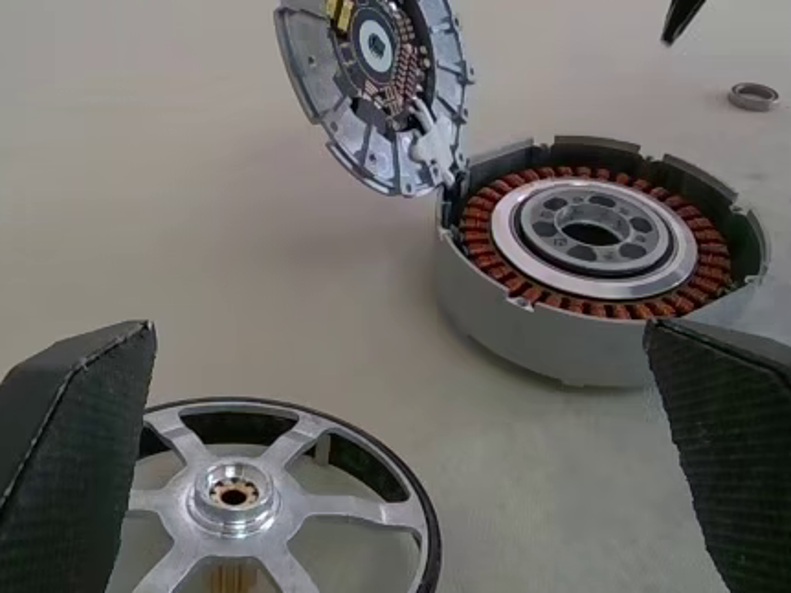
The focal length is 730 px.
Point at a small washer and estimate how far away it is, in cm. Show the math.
Position in the image: (753, 96)
Opposite edges: (727, 97), (779, 97)
Apparent size = 779 - 727 = 52 px
Actual size: about 2.4 cm
Depth = focal length * actual size / apparent size = 730 * 2.4 / 52 = 33.7 cm
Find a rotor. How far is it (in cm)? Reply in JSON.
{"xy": [256, 544], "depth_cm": 13.4}
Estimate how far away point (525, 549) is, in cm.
16.2
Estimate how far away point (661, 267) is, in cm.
20.7
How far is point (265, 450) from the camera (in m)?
0.155
